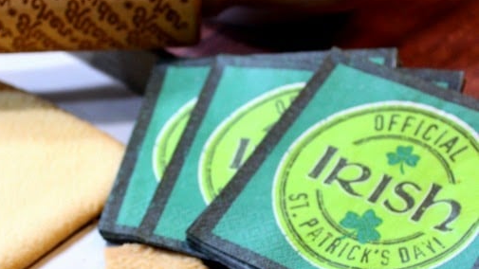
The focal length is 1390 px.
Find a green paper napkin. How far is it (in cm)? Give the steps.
Location: (229, 134)
Endpoints: (138, 237), (299, 53)
Apparent size = √((299 − 138)² + (237 − 53)²) = 244 px
True size ≈ 12.9 cm
Distance = focal length × true size / apparent size = 1390 × 12.9 / 244 = 73.5 cm
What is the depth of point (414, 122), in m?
0.701
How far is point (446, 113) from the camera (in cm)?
69.8
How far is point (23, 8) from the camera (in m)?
0.765
